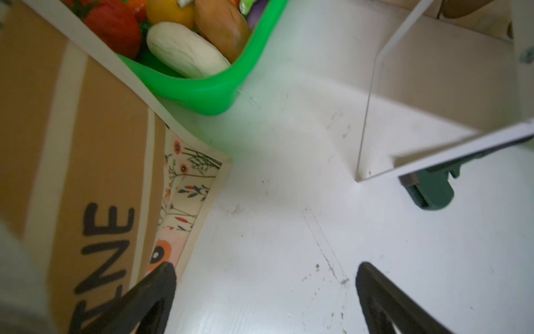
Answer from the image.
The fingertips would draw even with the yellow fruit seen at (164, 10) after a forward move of 22 cm.
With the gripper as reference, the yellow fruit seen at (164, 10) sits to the left.
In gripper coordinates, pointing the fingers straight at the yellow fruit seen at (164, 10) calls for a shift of 12 cm left and 14 cm up.
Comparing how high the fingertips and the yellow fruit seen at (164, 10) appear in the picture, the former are lower.
